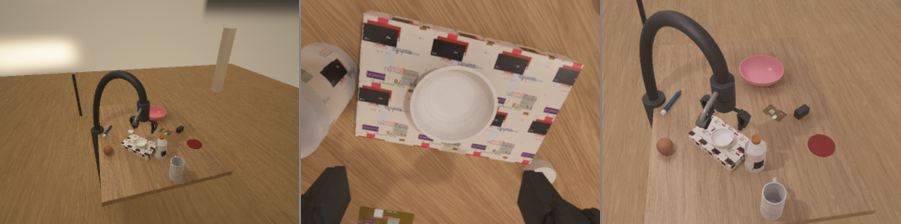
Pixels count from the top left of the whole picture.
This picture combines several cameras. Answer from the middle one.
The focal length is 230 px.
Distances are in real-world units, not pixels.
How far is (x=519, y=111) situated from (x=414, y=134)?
11.7 cm

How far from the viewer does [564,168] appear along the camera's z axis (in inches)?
13.34

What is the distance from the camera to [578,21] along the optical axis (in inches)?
9.46

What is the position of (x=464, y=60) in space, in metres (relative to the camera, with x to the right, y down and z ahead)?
(0.013, -0.049, 0.221)

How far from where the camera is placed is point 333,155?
0.992 feet

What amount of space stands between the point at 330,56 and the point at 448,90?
11.5 centimetres

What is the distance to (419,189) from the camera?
13.49 inches

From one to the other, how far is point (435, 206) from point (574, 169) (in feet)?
0.695

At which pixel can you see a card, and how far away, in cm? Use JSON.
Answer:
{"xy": [383, 218], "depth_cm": 36.9}

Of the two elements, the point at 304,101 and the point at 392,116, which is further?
the point at 392,116

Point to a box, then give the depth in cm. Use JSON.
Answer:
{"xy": [432, 47], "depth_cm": 21.3}

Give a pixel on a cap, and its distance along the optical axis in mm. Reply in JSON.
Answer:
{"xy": [543, 168], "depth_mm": 315}

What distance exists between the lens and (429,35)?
207 millimetres

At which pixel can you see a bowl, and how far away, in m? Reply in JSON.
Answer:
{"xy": [453, 103], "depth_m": 0.239}

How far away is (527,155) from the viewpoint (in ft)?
0.932

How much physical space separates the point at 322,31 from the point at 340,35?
0.055 ft

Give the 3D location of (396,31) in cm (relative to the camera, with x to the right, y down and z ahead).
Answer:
(-4.8, -7.1, 20.3)

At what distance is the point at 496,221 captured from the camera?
390 mm

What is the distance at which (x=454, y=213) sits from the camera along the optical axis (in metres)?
0.374
